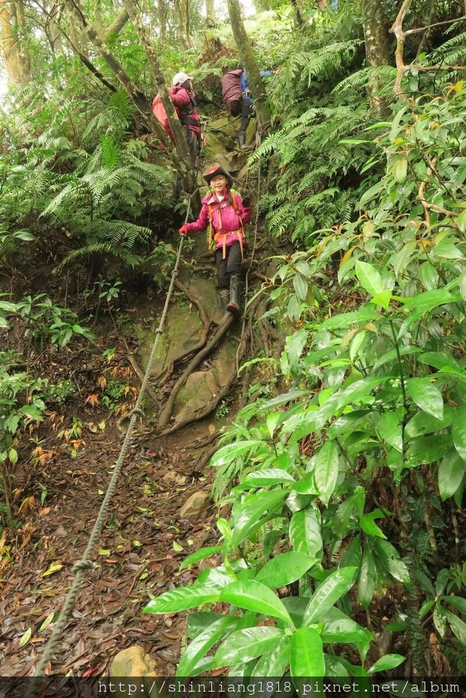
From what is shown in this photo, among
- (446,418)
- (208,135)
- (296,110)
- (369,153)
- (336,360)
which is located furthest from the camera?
(208,135)

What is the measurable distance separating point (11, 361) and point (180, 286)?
250cm

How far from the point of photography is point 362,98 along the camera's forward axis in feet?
15.5

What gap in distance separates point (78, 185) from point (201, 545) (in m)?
4.34

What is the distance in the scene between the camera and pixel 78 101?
668 centimetres

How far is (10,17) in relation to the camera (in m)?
9.55

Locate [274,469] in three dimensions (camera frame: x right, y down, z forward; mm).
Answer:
(140, 411, 1352)

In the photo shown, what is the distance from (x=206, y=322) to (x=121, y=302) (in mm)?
1350

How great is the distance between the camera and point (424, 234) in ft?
5.92

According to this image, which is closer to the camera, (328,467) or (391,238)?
(328,467)

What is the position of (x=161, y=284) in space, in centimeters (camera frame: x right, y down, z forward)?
(-107, -96, 593)

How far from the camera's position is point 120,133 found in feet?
20.4

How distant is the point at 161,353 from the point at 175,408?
3.08 feet

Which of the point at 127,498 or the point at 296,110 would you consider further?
the point at 296,110

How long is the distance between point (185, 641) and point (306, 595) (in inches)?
56.6

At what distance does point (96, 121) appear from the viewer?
6203mm

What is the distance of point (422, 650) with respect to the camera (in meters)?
1.41

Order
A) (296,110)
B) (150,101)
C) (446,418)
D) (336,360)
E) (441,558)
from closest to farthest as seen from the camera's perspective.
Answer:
(446,418), (336,360), (441,558), (296,110), (150,101)

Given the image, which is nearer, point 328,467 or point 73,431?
point 328,467

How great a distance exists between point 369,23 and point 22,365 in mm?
5537

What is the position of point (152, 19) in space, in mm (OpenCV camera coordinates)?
(-2294, -9450, 11375)

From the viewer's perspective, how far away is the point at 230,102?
7953mm

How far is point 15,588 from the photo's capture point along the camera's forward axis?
3.20 meters
